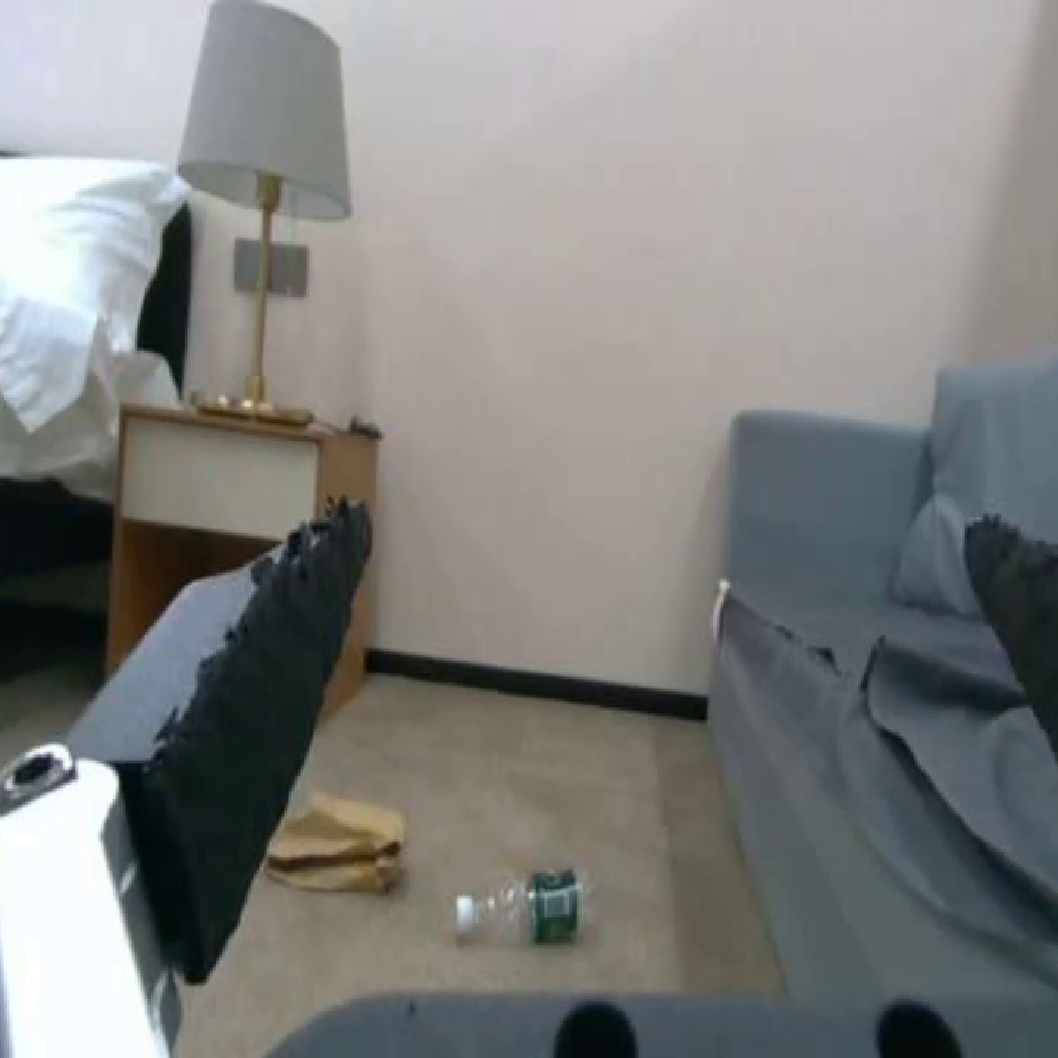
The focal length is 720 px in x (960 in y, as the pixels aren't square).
The longest measurement of the bottle is around 164 millimeters.
The estimated distance from the tan paper bag @ (337, 847) to the bottle @ (538, 908) is 275 millimeters.
